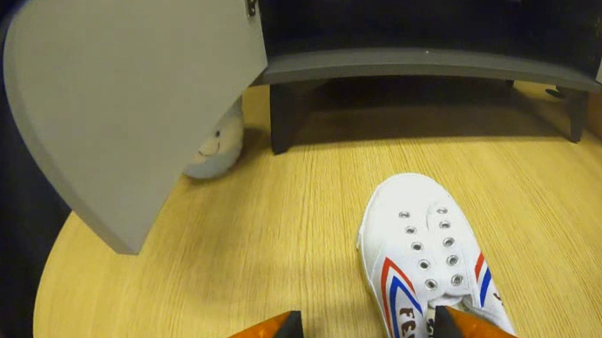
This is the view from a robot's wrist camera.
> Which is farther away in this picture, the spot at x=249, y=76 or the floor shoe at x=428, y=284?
spot at x=249, y=76
